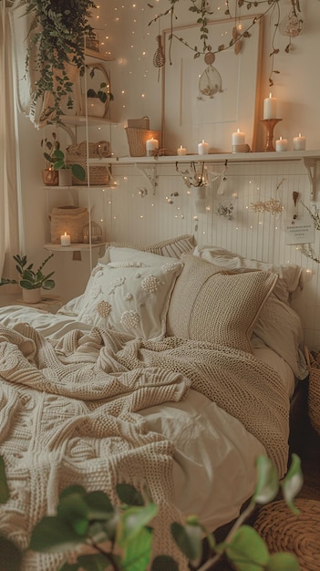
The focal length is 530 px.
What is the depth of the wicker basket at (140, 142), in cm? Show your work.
Edge pixels: (127, 141), (161, 141)
True size ~ 18.3 cm
Size in pixels = 161 - 127 = 34 px
Depth = focal length * true size / size in pixels = 530 * 18.3 / 34 = 285.3 cm
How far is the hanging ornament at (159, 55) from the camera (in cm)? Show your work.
Edge pixels: (158, 35), (158, 81)
True size ~ 24.7 cm
Size in pixels = 81 - 35 = 46 px
Depth = focal length * true size / size in pixels = 530 * 24.7 / 46 = 284.6 cm
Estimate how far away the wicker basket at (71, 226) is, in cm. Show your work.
Edge pixels: (49, 223), (88, 223)
True size ~ 24.1 cm
Size in pixels = 88 - 49 = 39 px
Depth = focal length * true size / size in pixels = 530 * 24.1 / 39 = 327.5 cm
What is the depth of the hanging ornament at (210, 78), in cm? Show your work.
Edge pixels: (208, 51), (211, 98)
True size ~ 23.6 cm
Size in pixels = sqrt((211 - 208)**2 + (98 - 51)**2) = 47 px
Depth = focal length * true size / size in pixels = 530 * 23.6 / 47 = 266.1 cm
